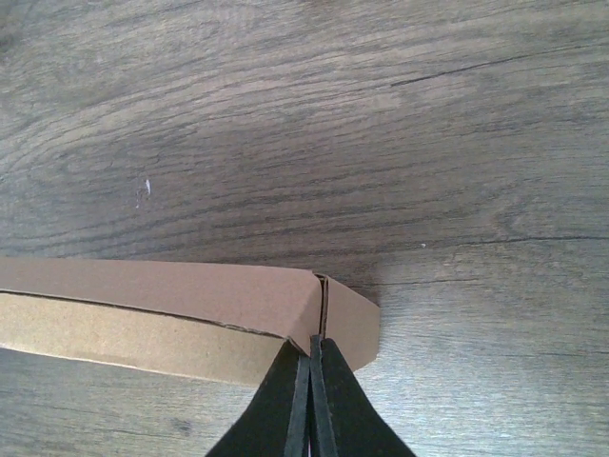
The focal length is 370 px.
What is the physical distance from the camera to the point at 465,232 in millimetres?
211

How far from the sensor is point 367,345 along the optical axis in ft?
0.569

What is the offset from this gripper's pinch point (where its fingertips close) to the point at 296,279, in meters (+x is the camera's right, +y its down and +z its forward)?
(-0.003, -0.019, 0.018)

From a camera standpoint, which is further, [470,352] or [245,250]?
[245,250]

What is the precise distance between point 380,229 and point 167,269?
13.6 cm

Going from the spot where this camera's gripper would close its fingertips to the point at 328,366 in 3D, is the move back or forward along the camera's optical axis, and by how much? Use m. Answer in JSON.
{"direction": "back", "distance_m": 0.020}

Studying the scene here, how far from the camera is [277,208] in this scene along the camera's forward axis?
248mm

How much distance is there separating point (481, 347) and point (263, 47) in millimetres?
240

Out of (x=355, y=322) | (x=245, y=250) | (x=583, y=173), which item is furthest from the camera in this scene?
(x=245, y=250)

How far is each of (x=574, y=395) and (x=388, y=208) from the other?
136 millimetres

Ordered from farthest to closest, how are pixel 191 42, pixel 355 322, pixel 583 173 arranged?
pixel 191 42, pixel 583 173, pixel 355 322

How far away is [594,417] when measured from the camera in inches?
7.30

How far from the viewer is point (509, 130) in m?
0.209

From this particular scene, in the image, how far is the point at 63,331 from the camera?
120 millimetres

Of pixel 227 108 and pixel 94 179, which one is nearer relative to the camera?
pixel 227 108

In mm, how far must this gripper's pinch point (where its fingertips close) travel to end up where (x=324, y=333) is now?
13

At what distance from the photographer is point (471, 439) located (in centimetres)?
20.1

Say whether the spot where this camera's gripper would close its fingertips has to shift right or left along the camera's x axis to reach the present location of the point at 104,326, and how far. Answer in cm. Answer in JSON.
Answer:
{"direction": "left", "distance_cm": 6.2}

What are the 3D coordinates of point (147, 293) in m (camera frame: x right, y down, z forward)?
(-0.047, 0.020, 0.113)

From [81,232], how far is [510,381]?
0.317m

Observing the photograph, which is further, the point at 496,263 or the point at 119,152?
the point at 119,152

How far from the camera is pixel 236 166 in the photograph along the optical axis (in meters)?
0.260

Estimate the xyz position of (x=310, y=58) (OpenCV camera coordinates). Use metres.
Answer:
(0.005, -0.115, 0.251)

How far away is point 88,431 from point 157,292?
24.2 cm

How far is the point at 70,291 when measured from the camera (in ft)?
0.395

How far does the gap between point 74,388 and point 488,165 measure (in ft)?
1.096

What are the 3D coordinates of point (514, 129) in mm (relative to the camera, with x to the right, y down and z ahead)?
(120, -56, 209)
